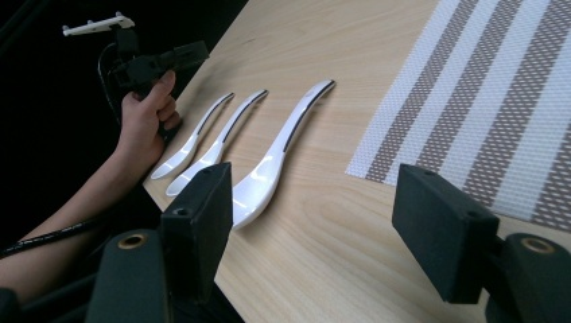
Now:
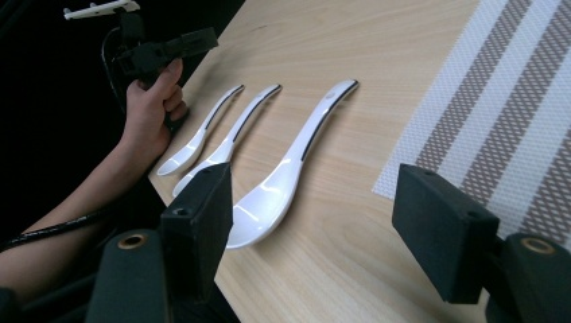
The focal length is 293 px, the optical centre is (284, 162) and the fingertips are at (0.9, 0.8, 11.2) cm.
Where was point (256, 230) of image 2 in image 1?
[243, 216]
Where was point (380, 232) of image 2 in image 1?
[352, 206]
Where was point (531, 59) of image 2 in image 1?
[474, 52]
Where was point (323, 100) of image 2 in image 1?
[303, 99]
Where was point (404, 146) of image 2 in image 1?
[372, 132]
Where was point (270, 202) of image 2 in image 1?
[256, 190]
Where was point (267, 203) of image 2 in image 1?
[254, 192]
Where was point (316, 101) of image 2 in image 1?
[297, 100]
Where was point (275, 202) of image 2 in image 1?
[260, 190]
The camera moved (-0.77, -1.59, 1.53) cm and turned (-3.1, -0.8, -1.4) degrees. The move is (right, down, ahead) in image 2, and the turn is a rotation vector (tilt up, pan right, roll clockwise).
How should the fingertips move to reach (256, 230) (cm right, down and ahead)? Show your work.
Match in image 1: (243, 216)
Lens distortion: small
With the camera's turn undone = (243, 216) rotated by (3.1, 0.8, 1.4) degrees = (246, 199)
Parallax in y = 199 - 230 = -31 px
Pixels from centre = 199 - 162 = 37 px
Depth = (focal length * move down - pixels from centre * move ahead) / parallax = (293 * (-1.59) - 37 * 1.53) / (-31) = (-465.87 - 56.61) / (-31) = -522.48 / (-31) = 16.9 cm
Right of the camera = (x - centre x) * depth / focal length = (256 - 284) * 16.9 / 293 = -1.6 cm
Down from the camera = (y - centre y) * depth / focal length = (230 - 162) * 16.9 / 293 = 3.9 cm
From the fingertips = (right, down, depth) - fingertips = (-1.6, 3.9, 16.9) - (0.9, 0.8, 11.2) = (-2.5, 3.1, 5.7) cm
Is that point where the fingertips would close? no
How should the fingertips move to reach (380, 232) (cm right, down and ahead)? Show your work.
Match in image 1: (352, 206)
Lens distortion: small
With the camera's turn undone = (352, 206) rotated by (3.1, 0.8, 1.4) degrees = (355, 192)
Parallax in y = 192 - 232 = -40 px
Pixels from centre = 192 - 162 = 30 px
Depth = (focal length * move down - pixels from centre * move ahead) / parallax = (293 * (-1.59) - 30 * 1.53) / (-40) = (-465.87 - 45.9) / (-40) = -511.77 / (-40) = 12.8 cm
Right of the camera = (x - centre x) * depth / focal length = (380 - 284) * 12.8 / 293 = 4.2 cm
Down from the camera = (y - centre y) * depth / focal length = (232 - 162) * 12.8 / 293 = 3.1 cm
From the fingertips = (right, down, depth) - fingertips = (4.2, 3.1, 12.8) - (0.9, 0.8, 11.2) = (3.3, 2.3, 1.6) cm
Is that point where the fingertips would close? no
